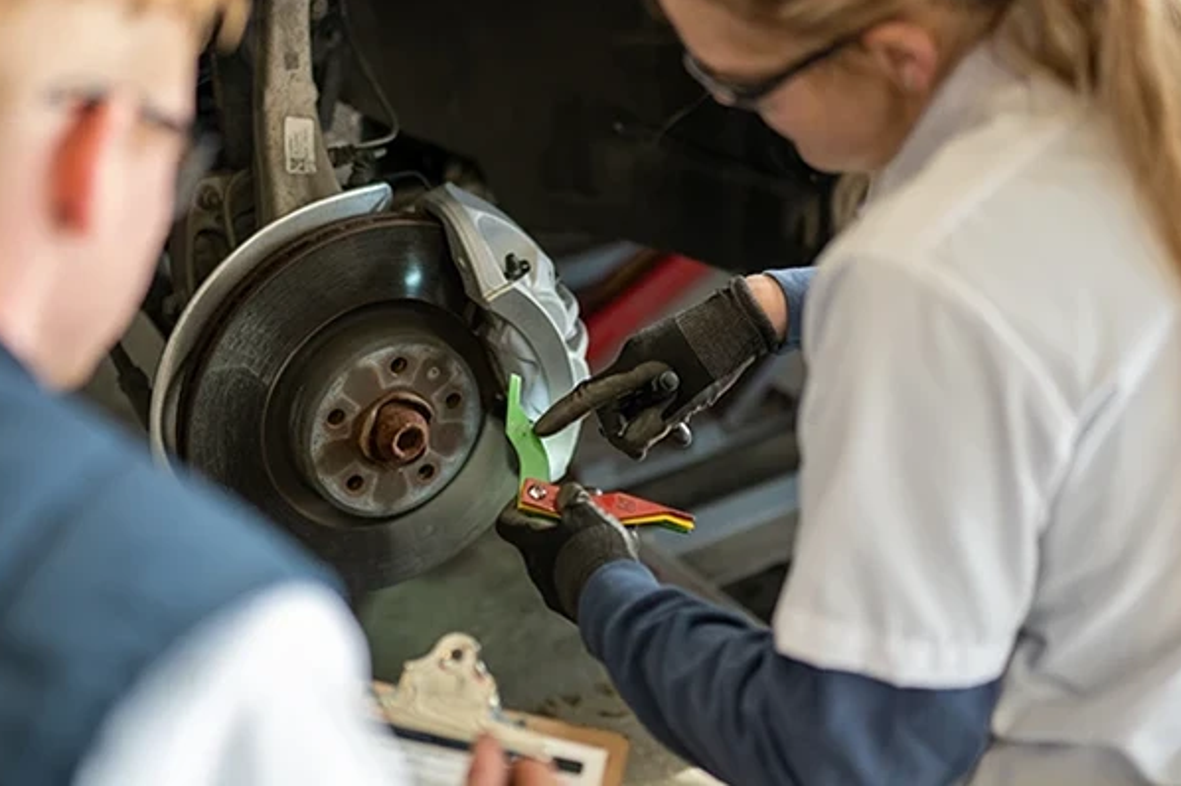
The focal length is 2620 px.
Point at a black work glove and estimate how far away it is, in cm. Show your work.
Location: (670, 372)
Endpoints: (544, 437), (765, 313)
Span in pixels = √((765 - 544)² + (437 - 313)²) = 253 px
Actual span ≈ 20.3 cm
Distance from the camera = focal length × actual span / span in pixels = 2620 × 20.3 / 253 = 210.2 cm
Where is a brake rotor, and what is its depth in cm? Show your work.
Location: (352, 399)
Endpoints: (297, 241), (415, 573)
Span in pixels = √((415 - 297)² + (573 - 241)²) = 352 px
Actual span ≈ 29.9 cm
Distance from the camera = focal length × actual span / span in pixels = 2620 × 29.9 / 352 = 222.6 cm
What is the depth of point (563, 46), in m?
2.61
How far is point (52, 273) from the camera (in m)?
1.42
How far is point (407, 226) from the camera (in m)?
2.22
